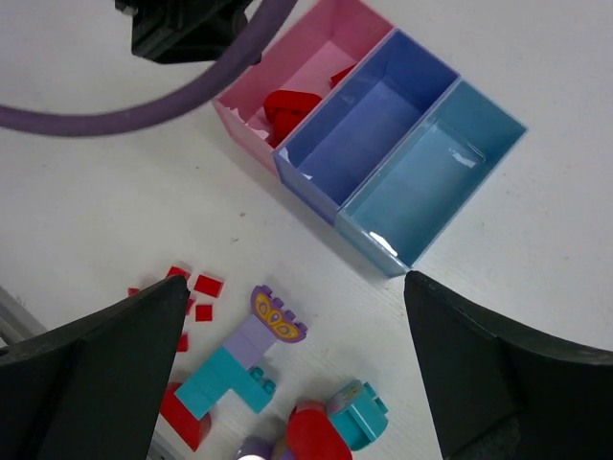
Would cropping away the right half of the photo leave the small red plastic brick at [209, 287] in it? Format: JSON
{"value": "yes"}
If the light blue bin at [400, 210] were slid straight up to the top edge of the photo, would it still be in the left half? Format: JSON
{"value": "no"}
